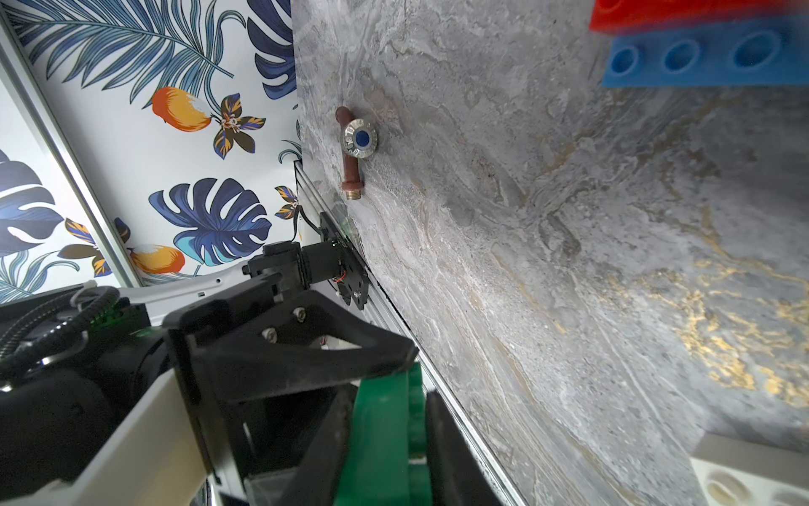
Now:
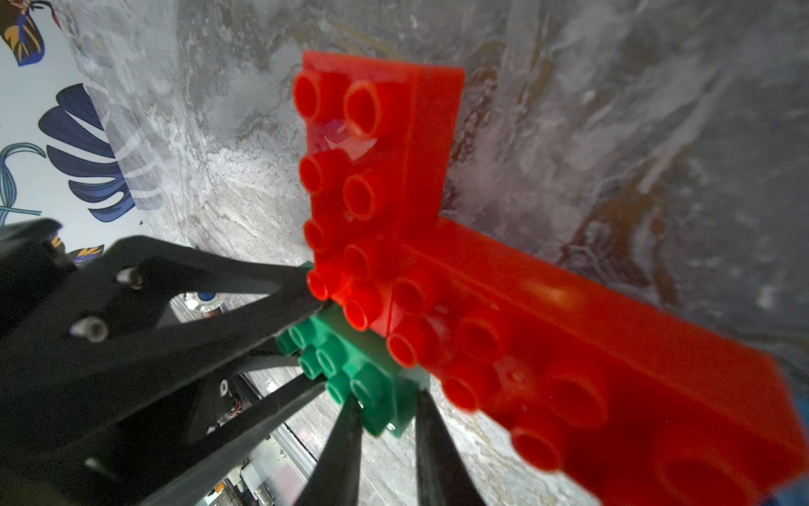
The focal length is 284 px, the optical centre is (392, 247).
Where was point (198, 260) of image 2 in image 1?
moved
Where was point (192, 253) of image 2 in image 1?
moved
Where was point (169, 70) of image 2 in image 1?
out of view
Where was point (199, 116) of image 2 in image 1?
out of view
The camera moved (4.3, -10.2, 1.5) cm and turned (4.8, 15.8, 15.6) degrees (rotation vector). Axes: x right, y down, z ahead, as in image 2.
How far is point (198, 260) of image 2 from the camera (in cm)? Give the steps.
Same point in image 1: it moved, so can't triangulate
Depth by eye ≈ 10.7 cm
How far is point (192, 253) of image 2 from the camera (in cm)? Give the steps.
Same point in image 1: it moved, so can't triangulate
Depth by eye ≈ 10.9 cm
